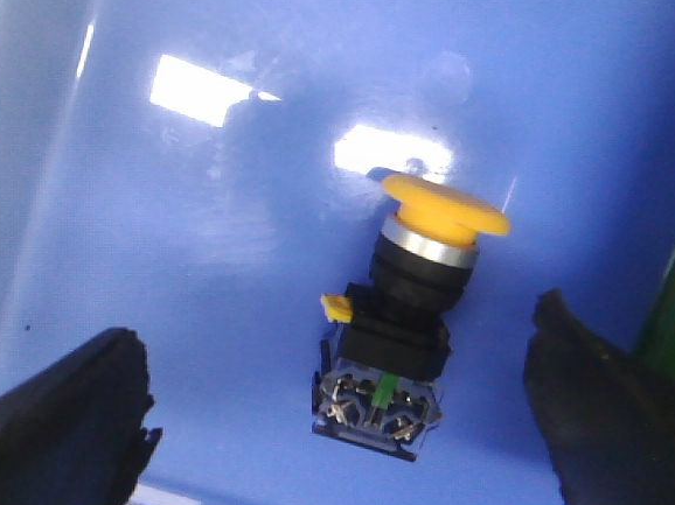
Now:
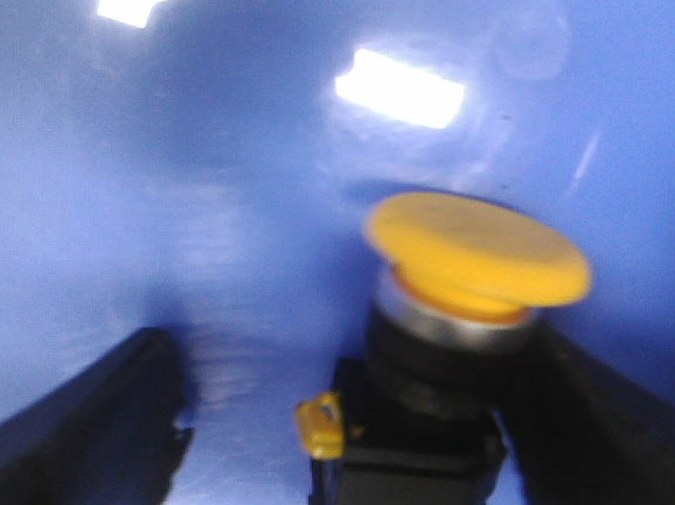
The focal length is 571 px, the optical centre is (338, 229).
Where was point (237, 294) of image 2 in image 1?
[271, 241]
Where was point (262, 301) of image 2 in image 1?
[286, 246]
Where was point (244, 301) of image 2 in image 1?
[275, 245]
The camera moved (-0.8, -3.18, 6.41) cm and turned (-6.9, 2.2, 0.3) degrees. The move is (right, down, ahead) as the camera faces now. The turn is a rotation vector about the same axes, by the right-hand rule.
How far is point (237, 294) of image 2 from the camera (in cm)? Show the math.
Same point in image 1: (271, 241)
Lens distortion: small
With the camera's turn undone = (271, 241) rotated by (6.9, -2.2, -0.3) degrees = (248, 172)
Parallax in y = 172 - 294 = -122 px
Pixels from centre = 172 - 229 = -57 px
Depth = (focal length * move down - pixels from centre * move ahead) / parallax = (571 * (-3.18) - (-57) * 6.41) / (-122) = (-1815.78 - (-365.37)) / (-122) = -1450.41 / (-122) = 11.9 cm
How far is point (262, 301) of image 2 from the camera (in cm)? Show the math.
Same point in image 1: (286, 246)
Lens distortion: small
With the camera's turn undone = (286, 246) rotated by (6.9, -2.2, -0.3) degrees = (263, 177)
Parallax in y = 177 - 301 = -124 px
Pixels from centre = 177 - 229 = -52 px
Depth = (focal length * move down - pixels from centre * move ahead) / parallax = (571 * (-3.18) - (-52) * 6.41) / (-124) = (-1815.78 - (-333.32)) / (-124) = -1482.46 / (-124) = 12.0 cm
